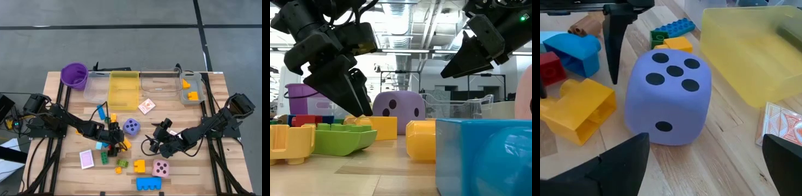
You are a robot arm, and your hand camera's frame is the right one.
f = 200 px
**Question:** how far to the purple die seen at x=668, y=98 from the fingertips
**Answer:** The gap is 7.0 centimeters.

